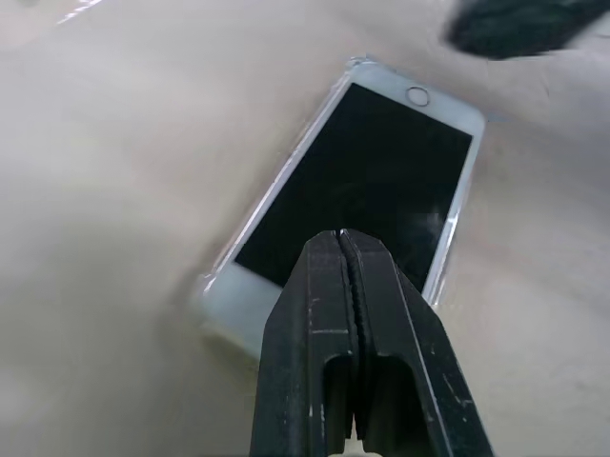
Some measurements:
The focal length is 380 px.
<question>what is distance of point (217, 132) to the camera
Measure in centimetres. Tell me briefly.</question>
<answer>It's about 12.7 centimetres away.</answer>
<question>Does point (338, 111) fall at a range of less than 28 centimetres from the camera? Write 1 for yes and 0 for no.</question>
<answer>1</answer>
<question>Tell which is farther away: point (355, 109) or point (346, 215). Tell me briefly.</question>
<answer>Point (355, 109) is more distant.</answer>
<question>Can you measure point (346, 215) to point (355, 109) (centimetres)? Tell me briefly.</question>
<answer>Around 4.6 centimetres, point to point.</answer>
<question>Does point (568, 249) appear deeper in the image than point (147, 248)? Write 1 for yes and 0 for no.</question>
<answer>1</answer>
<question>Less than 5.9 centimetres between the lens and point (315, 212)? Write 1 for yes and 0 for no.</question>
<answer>0</answer>
